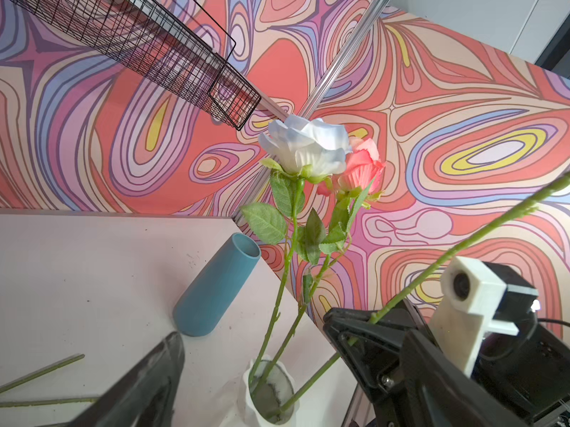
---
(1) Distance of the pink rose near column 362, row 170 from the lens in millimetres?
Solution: approximately 250 mm
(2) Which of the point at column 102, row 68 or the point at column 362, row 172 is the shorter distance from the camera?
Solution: the point at column 362, row 172
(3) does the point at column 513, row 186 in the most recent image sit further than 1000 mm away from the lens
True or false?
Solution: false
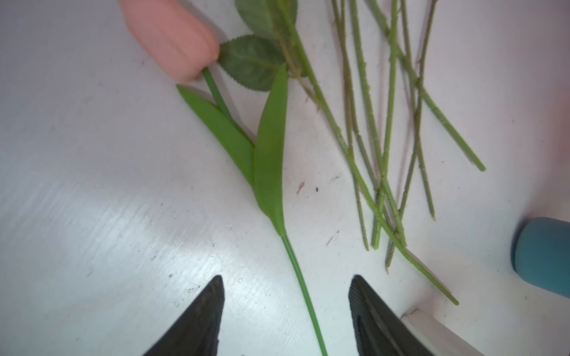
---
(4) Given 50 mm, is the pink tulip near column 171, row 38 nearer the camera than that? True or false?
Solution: false
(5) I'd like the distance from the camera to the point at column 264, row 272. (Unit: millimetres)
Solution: approximately 161 mm
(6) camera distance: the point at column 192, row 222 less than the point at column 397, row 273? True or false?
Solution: true
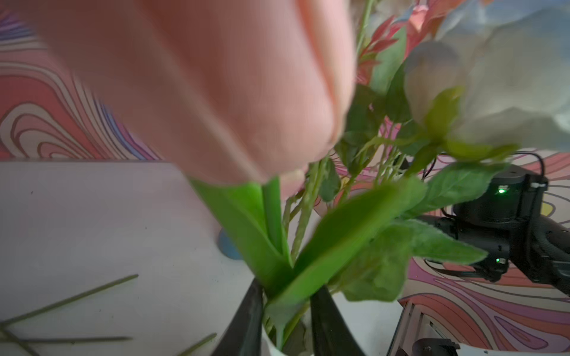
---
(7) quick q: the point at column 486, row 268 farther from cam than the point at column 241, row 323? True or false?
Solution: true
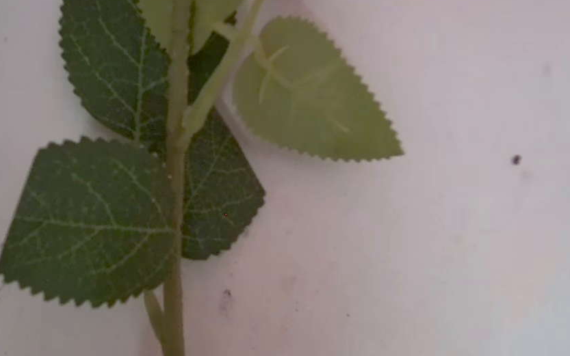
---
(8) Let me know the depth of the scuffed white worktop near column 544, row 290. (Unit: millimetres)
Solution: approximately 153 mm
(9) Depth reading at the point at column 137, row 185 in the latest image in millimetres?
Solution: approximately 89 mm
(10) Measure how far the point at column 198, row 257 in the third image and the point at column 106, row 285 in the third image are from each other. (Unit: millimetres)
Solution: approximately 144 mm
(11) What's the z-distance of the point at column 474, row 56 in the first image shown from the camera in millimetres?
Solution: approximately 662 mm
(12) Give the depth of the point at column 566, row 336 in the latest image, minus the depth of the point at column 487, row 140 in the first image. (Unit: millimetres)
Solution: -485 mm
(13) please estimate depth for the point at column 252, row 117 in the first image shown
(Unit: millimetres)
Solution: approximately 795 mm
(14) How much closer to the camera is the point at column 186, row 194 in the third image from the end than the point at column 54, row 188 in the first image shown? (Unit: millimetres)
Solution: 400 mm
